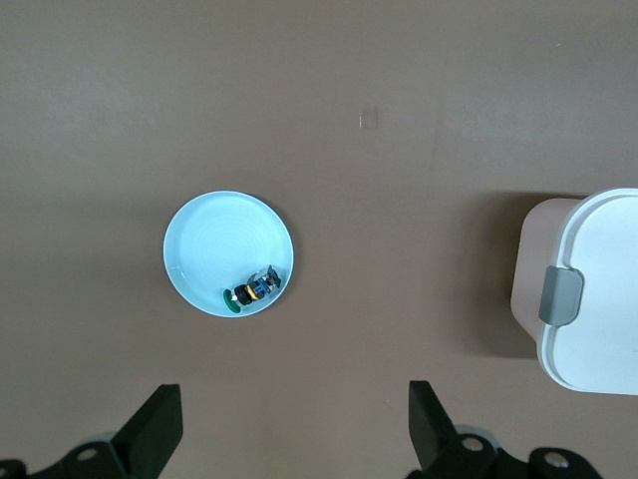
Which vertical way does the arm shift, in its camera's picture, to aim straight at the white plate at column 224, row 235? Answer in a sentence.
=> Seen from the hand camera, aiming at the white plate calls for a shift up.
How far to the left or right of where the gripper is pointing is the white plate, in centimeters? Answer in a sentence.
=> Centering the tool tip on the white plate calls for a sideways translation of 13.0cm to the left.
